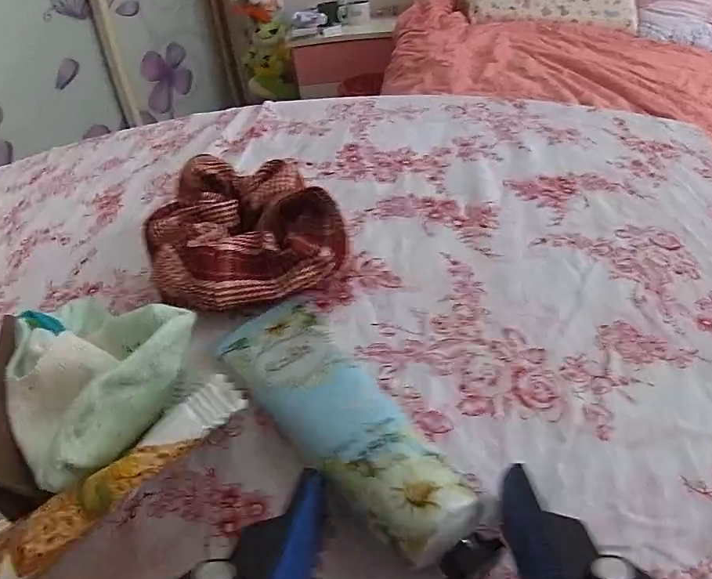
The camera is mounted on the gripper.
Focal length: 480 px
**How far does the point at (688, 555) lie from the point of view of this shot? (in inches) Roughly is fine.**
about 4 inches

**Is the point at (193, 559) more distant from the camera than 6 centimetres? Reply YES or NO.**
YES

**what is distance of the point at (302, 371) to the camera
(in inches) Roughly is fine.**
about 6 inches

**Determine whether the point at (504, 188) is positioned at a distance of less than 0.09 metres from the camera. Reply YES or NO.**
NO

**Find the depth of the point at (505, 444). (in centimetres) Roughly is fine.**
about 13 centimetres

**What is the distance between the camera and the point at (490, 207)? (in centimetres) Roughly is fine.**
about 22 centimetres

